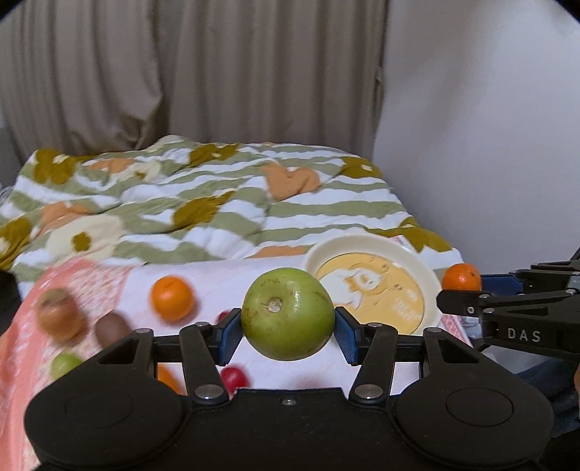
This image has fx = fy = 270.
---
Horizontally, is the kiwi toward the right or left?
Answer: Left.
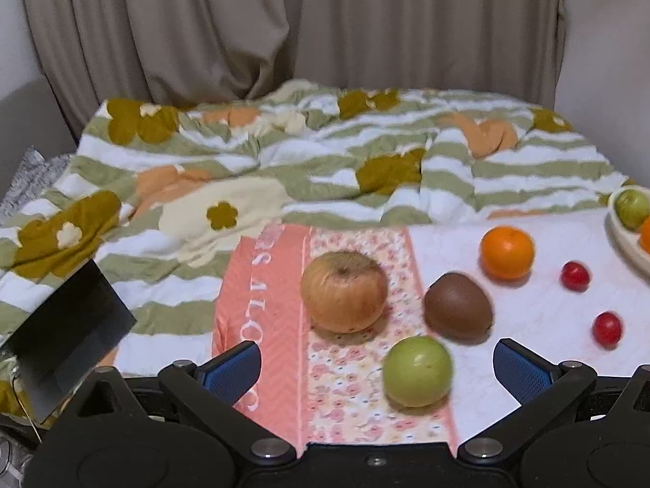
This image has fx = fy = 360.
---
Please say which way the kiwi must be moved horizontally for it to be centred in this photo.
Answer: Left.
